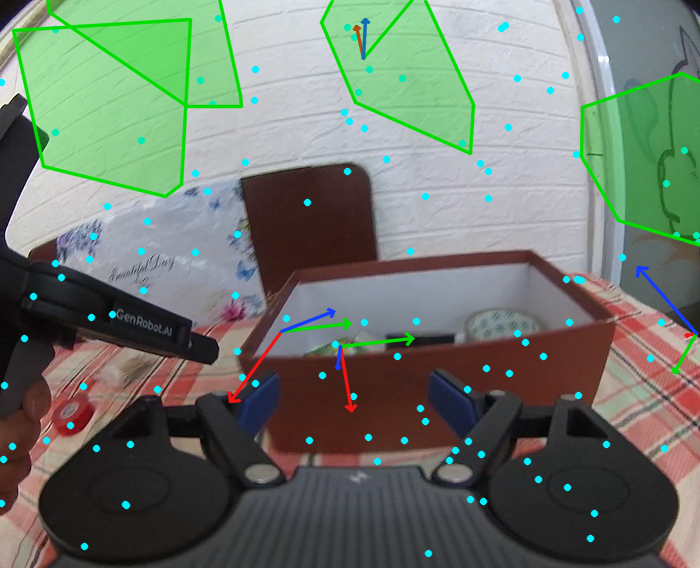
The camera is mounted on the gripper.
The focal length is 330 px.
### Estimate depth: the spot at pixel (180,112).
440 millimeters.

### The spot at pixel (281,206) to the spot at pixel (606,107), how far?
694 millimeters.

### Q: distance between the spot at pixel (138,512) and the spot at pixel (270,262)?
507 millimeters.

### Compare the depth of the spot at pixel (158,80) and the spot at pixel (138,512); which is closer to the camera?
The spot at pixel (138,512).

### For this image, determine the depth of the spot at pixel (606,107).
437 millimeters.

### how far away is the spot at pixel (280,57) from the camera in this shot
425 millimeters.

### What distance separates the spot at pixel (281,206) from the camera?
497 millimeters.

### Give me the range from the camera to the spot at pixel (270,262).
523 millimeters.

